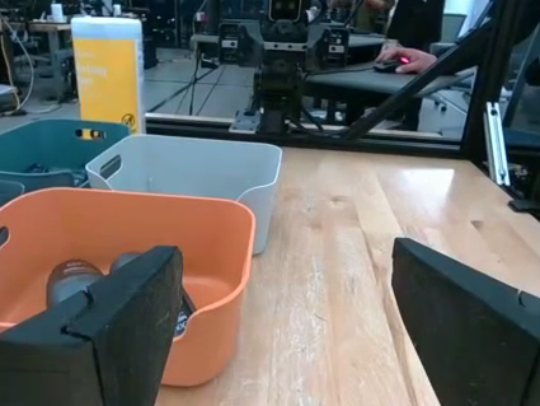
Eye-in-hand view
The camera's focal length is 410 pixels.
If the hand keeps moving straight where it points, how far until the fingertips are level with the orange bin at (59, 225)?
225 millimetres.
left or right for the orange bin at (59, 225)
Left.
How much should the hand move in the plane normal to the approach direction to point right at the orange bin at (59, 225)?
Left: 175 millimetres / down: 103 millimetres.
